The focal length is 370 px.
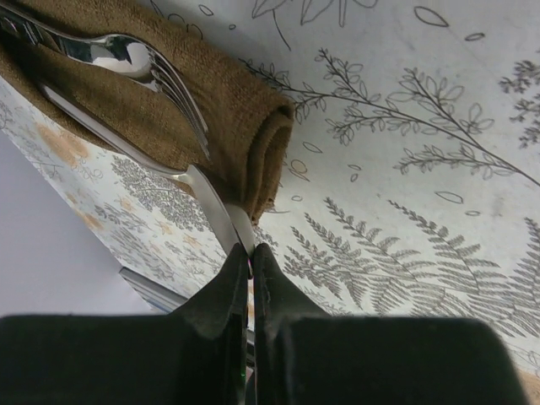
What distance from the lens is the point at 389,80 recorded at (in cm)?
10.7

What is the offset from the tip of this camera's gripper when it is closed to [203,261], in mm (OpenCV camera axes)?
(-49, 31, 160)

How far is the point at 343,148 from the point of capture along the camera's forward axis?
134 millimetres

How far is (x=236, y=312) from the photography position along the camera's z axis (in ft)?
0.26

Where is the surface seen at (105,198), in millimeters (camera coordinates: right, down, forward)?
(-155, -4, 335)

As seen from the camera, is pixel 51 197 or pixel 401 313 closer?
pixel 401 313

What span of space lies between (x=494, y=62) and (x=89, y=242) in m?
0.55

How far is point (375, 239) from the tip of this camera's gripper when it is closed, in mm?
55

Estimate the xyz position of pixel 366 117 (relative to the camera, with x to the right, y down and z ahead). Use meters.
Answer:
(0.031, -0.028, 0.120)

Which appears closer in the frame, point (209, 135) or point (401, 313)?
point (209, 135)

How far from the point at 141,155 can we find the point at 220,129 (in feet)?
0.21

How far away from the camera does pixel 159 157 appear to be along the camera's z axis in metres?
0.18

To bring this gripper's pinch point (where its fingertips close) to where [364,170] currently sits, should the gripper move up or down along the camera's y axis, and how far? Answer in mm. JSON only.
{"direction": "up", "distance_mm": 32}

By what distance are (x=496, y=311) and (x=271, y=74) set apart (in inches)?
5.17

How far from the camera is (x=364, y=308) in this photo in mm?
212

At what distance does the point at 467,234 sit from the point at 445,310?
5.6 cm

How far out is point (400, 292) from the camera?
18.1 centimetres

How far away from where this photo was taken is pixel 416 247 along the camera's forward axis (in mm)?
151

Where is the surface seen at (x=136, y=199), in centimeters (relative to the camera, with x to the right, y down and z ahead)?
(-10.9, -0.2, 29.2)

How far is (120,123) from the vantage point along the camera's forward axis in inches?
6.90

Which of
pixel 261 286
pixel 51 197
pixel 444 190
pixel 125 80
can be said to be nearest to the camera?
pixel 261 286

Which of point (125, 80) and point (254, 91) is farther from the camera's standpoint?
point (125, 80)

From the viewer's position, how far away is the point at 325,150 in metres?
0.14

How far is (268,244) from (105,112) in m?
0.12

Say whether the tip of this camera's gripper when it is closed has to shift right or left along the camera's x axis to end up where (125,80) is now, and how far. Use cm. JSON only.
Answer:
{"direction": "left", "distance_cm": 5.5}

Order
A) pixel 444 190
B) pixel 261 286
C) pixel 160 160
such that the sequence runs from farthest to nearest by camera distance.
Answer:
pixel 160 160, pixel 444 190, pixel 261 286

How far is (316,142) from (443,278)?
0.261ft
